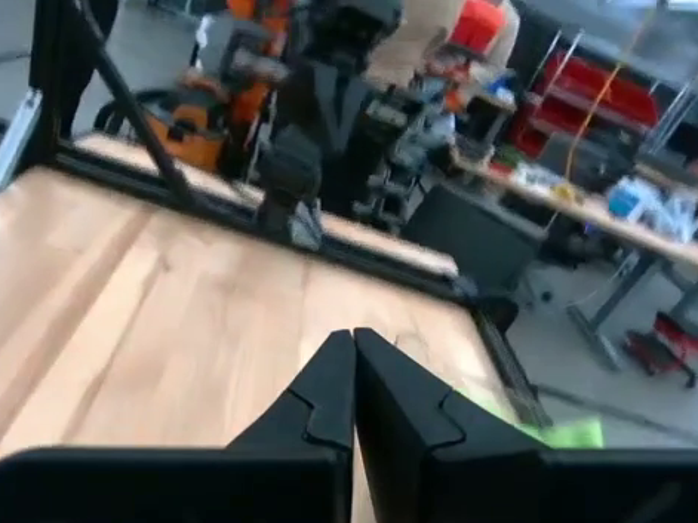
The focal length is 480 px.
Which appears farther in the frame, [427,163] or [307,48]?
[427,163]

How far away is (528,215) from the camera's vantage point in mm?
2693

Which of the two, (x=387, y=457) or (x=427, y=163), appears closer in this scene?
(x=387, y=457)

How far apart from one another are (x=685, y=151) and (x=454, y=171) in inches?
115.57

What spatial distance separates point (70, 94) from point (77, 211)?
0.172 meters

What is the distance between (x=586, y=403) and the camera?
8.223 ft

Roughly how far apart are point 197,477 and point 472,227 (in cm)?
228.2

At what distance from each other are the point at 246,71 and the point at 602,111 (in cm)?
491.1

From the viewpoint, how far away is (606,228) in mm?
2593

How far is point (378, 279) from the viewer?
815mm

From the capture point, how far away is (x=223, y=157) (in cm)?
242.2

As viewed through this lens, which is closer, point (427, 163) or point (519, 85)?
point (427, 163)

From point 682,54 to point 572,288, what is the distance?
2.808 m

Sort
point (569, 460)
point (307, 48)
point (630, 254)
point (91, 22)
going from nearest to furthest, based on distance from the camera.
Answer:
point (569, 460) → point (307, 48) → point (91, 22) → point (630, 254)

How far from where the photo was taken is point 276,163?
2.338ft

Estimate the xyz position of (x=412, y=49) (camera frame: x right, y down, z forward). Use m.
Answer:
(0.198, -0.678, 1.564)

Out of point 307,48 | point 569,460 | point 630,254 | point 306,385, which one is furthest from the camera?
point 630,254

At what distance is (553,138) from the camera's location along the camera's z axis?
324.0 cm

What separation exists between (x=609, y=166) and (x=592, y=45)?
7.975 feet

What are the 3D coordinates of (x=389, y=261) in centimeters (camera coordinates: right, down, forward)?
(6.6, 0.1, 85.0)

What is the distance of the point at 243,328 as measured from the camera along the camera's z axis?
0.562m

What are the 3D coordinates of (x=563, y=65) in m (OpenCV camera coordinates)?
(2.025, -1.862, 4.777)

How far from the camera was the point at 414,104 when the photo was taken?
46.1 cm
